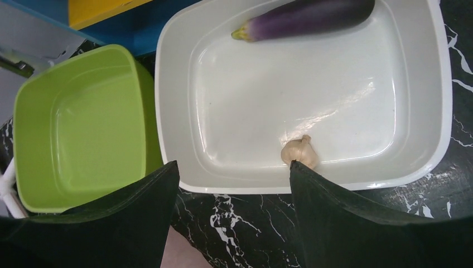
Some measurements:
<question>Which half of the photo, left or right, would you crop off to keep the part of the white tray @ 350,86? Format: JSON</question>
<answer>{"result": "left"}</answer>
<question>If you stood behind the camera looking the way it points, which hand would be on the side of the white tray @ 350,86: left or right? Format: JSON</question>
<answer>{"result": "right"}</answer>
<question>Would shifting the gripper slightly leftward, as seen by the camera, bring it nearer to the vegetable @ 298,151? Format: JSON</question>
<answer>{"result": "no"}</answer>
